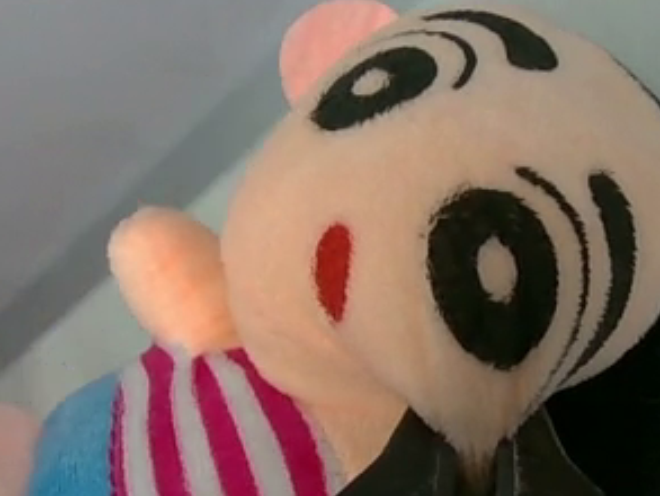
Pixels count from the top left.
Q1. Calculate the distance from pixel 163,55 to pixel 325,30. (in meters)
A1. 0.091 meters

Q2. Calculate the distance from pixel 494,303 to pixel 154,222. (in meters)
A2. 0.096 meters

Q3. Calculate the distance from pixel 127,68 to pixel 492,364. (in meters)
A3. 0.176 meters

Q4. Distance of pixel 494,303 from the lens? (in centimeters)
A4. 11.2 centimeters

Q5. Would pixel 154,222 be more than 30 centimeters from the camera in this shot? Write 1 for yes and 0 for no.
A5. 0

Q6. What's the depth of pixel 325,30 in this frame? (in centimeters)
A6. 17.8 centimeters

